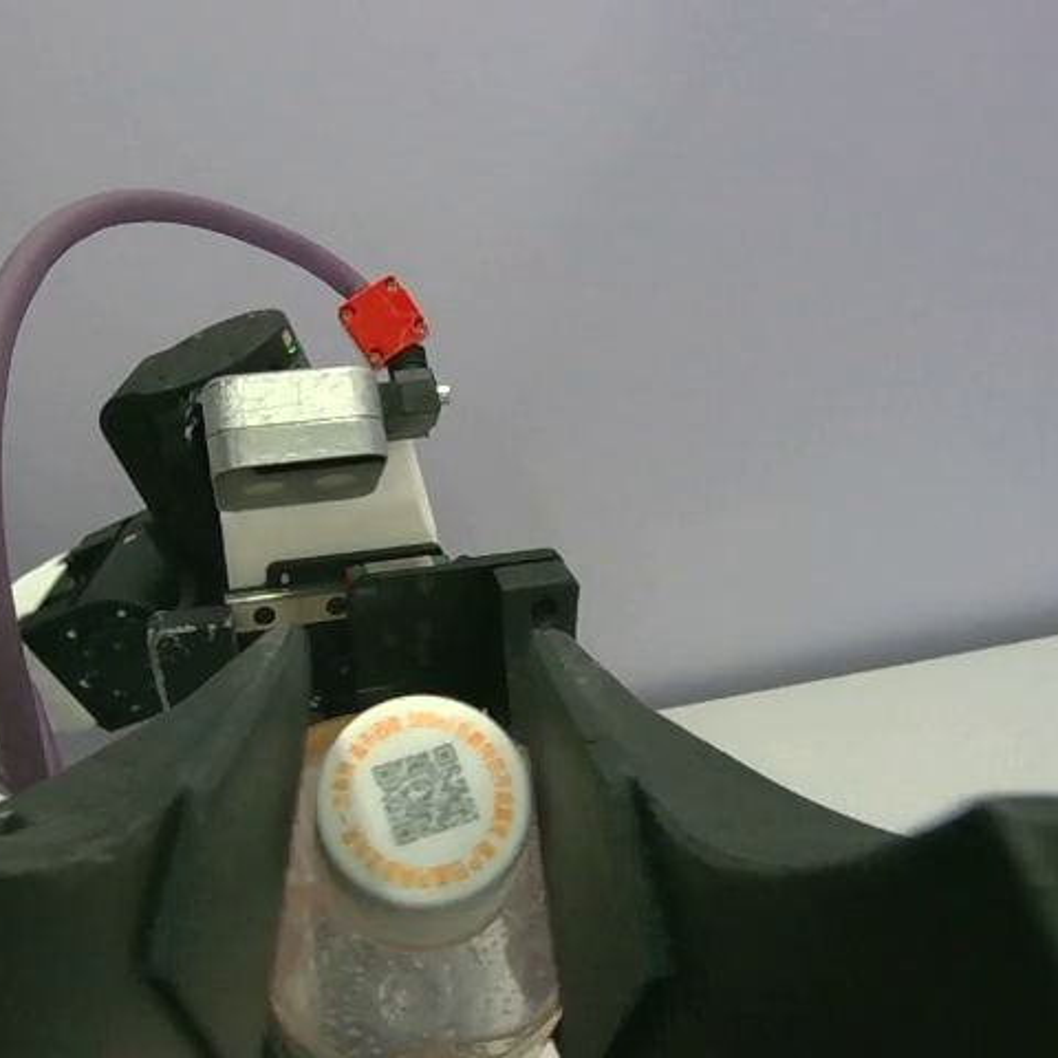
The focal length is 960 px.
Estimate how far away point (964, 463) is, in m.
0.73
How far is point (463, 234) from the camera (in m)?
0.59
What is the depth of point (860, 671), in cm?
82.5
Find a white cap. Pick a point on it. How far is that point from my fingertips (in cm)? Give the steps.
Where the fingertips would meet: at (414, 645), depth ~ 14.9 cm
White cap: at (424, 792), depth ~ 12.7 cm
Ahead = object depth - fingertip depth = 12.7 - 14.9 = -2.2 cm
Right of the fingertips ~ 0.2 cm
Down from the fingertips ~ 1.7 cm
Total distance = sqrt(ahead**2 + right**2 + down**2) = sqrt((-2.2)**2 + 0.2**2 + 1.7**2) = 2.8 cm
